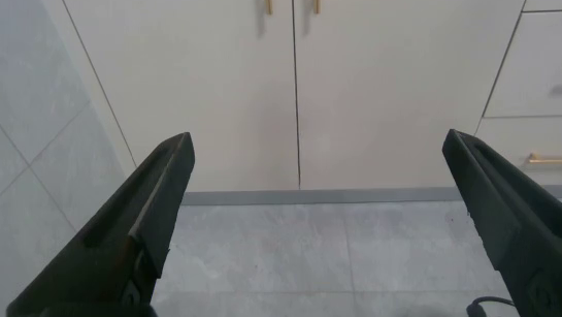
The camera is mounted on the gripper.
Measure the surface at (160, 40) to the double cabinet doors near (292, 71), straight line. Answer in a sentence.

I'd say 10.2 inches.

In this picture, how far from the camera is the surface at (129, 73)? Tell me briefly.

Approximately 26.9 inches.

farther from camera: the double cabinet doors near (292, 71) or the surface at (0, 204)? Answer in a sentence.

The double cabinet doors near (292, 71) are further.

